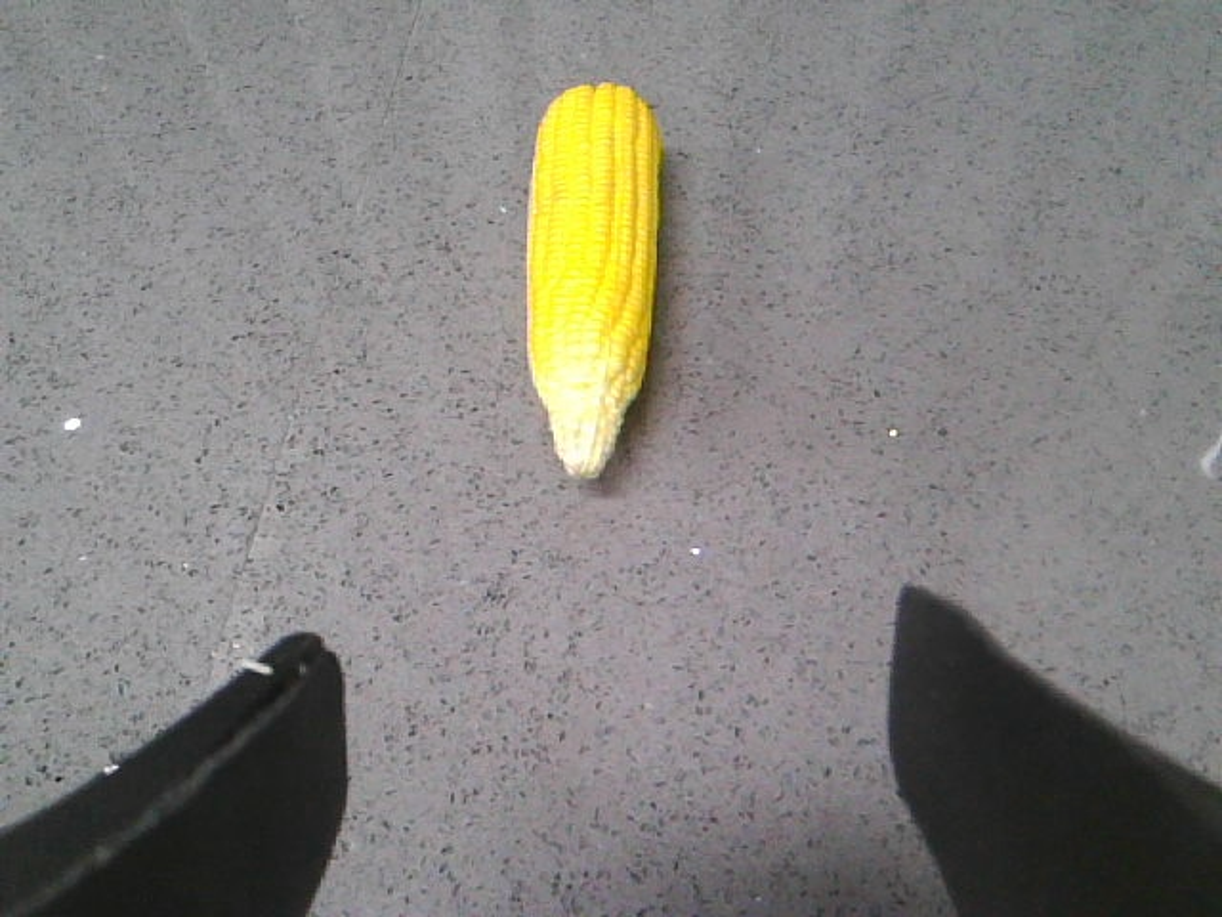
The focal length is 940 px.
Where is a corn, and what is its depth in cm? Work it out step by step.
Location: (592, 234)
Opposite edges: (527, 277), (653, 283)
Apparent size = sqrt((653 - 527)^2 + (283 - 277)^2) = 126 px
Actual size ≈ 4.5 cm
Distance = focal length * actual size / apparent size = 940 * 4.5 / 126 = 33.6 cm
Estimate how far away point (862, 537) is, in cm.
31.5
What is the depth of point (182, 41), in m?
0.488
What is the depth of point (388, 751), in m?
0.276
